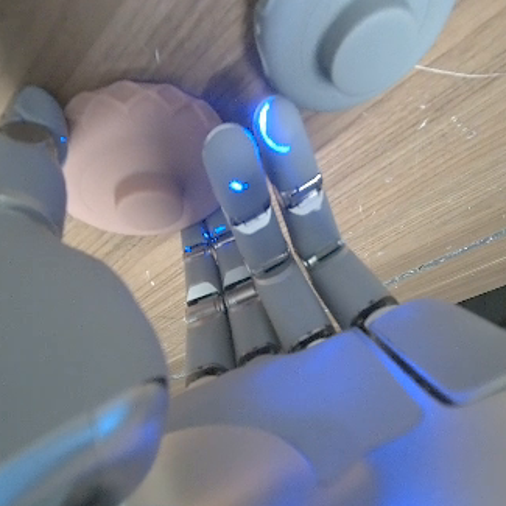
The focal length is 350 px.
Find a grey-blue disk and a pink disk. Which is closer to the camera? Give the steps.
Grey-blue disk: pixel (358, 44), depth ≈ 9.6 cm
Pink disk: pixel (133, 173), depth ≈ 12.3 cm
Depths: 9.6 < 12.3
Closer to the camera: grey-blue disk
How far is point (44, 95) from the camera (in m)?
0.110
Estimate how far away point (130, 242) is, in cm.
20.3
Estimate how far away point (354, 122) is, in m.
0.158
